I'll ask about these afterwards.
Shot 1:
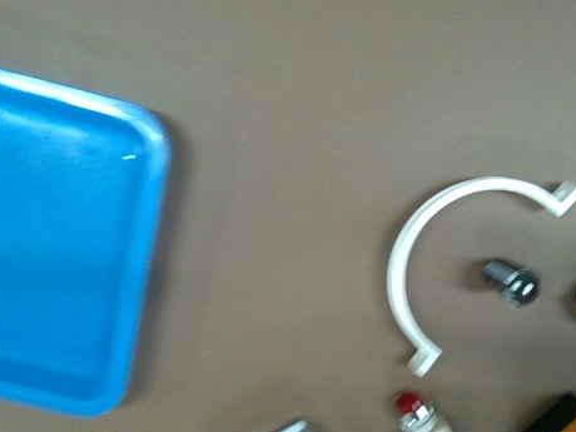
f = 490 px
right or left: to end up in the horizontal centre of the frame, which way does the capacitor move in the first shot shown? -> left
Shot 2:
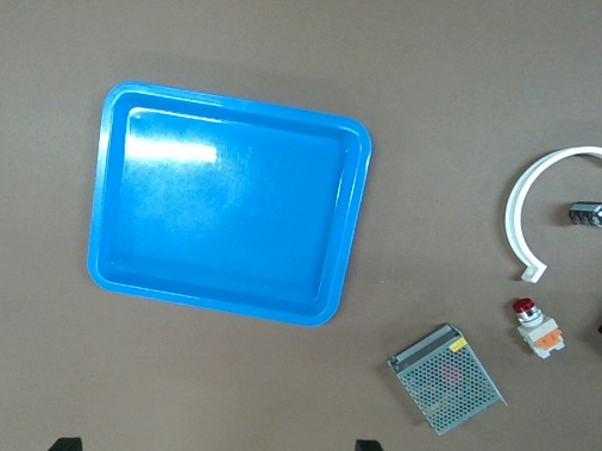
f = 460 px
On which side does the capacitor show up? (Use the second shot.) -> right
